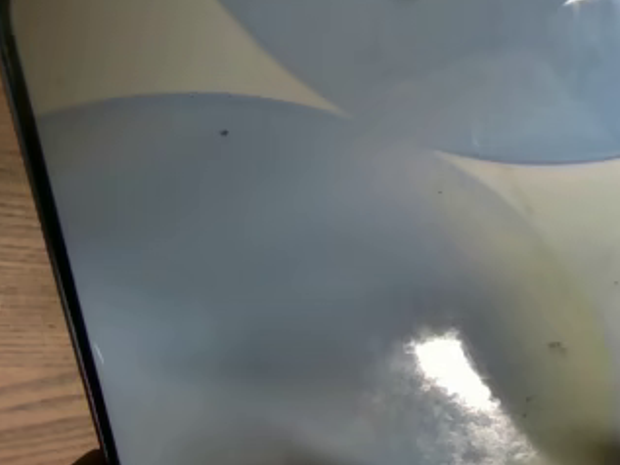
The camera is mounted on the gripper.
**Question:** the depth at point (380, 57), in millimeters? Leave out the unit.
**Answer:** 63

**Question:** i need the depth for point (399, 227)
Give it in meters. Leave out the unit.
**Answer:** 0.071

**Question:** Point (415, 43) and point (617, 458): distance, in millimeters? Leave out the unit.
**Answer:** 61

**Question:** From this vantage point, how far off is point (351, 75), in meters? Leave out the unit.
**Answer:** 0.064

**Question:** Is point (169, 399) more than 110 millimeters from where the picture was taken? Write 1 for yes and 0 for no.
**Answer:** 0

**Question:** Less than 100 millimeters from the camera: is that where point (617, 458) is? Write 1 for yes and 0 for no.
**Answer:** 1

